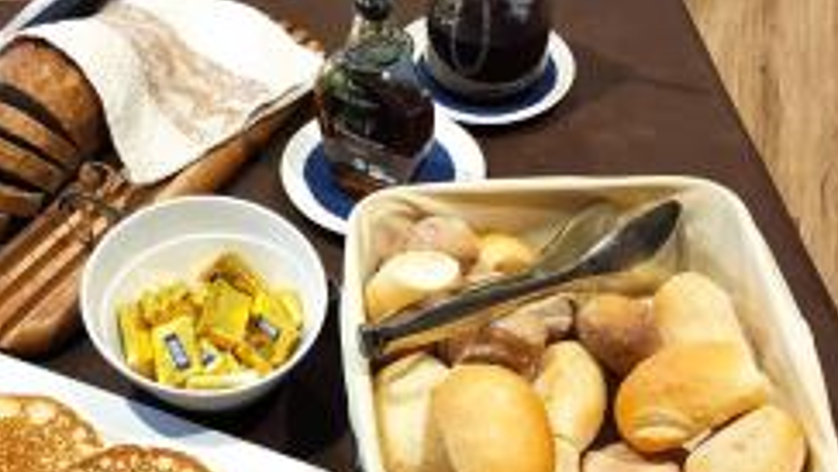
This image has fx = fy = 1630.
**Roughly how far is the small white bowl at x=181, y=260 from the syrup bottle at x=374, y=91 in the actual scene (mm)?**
169 mm

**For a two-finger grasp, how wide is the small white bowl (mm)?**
156 mm

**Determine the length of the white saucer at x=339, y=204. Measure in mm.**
142 mm

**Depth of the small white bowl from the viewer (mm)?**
1055 mm

